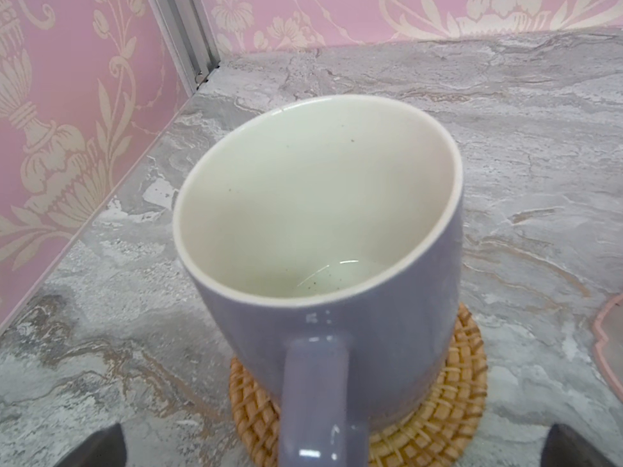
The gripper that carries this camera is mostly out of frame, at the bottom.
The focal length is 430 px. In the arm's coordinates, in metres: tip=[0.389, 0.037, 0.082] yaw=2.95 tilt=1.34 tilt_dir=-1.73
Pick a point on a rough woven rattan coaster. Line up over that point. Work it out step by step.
Rough woven rattan coaster: pixel (416, 448)
Spot straight below the gripper: (329, 452)
Error right in the picture ≈ 0.022 m
Error up in the picture ≈ 0.026 m
Picture right, in the arm's axes = (cos(yaw), sin(yaw)) = (cos(2.95), sin(2.95)) = (-0.982, 0.190)
Picture up, in the arm's axes = (-sin(yaw), cos(yaw)) = (-0.190, -0.982)
Move = error right × picture right + error up × picture up = 0.022 × (-0.982, 0.190) + 0.026 × (-0.190, -0.982) = (-0.027, -0.021) m
Goal = tip + move = (0.389, 0.037) + (-0.027, -0.021) = (0.362, 0.016) m
Length of the move = √((-0.027)² + (-0.021)²) = 0.034 m
Lined up to begin with (within 0.02 m)? 0.034 ≥ 0.02, so no
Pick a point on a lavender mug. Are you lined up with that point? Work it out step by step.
Lavender mug: pixel (318, 207)
Spot straight below the gripper: (329, 452)
Error right in the picture ≈ -0.008 m
Error up in the picture ≈ 0.104 m
Picture right, in the arm's axes = (cos(yaw), sin(yaw)) = (cos(2.95), sin(2.95)) = (-0.982, 0.190)
Picture up, in the arm's axes = (-sin(yaw), cos(yaw)) = (-0.190, -0.982)
Move = error right × picture right + error up × picture up = -0.008 × (-0.982, 0.190) + 0.104 × (-0.190, -0.982) = (-0.012, -0.104) m
Goal = tip + move = (0.389, 0.037) + (-0.012, -0.104) = (0.377, -0.067) m
Length of the move = √((-0.012)² + (-0.104)²) = 0.105 m
Lined up (within 0.02 m)? 0.105 ≥ 0.02, so no
